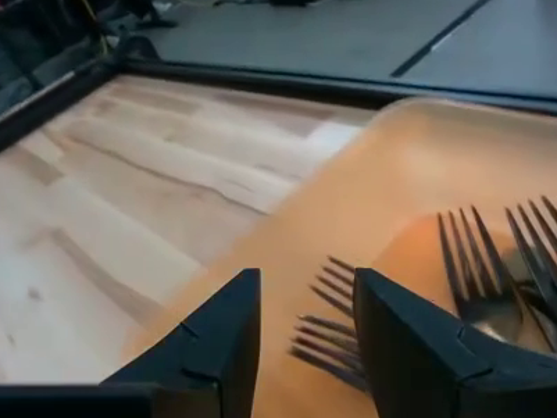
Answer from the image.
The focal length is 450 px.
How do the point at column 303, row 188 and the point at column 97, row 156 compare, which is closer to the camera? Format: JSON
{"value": "point at column 303, row 188"}

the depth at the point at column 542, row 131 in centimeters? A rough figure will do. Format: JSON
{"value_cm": 19}

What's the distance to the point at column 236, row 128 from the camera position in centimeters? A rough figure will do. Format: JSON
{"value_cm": 43}

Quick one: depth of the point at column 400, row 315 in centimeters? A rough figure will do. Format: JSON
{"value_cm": 8}

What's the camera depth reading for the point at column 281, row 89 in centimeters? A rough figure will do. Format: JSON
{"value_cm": 44}

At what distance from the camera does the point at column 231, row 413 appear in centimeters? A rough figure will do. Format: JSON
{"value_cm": 7}

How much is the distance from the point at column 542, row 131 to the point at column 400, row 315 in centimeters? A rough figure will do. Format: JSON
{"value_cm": 15}

